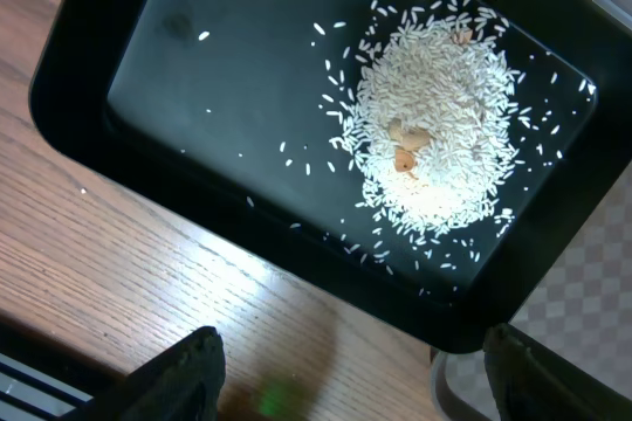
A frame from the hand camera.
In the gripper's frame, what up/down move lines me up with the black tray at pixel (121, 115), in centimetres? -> 2.7 cm up
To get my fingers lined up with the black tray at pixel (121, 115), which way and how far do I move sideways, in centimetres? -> 13.1 cm to the left
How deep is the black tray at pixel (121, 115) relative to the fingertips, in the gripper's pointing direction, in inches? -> 5.7 in
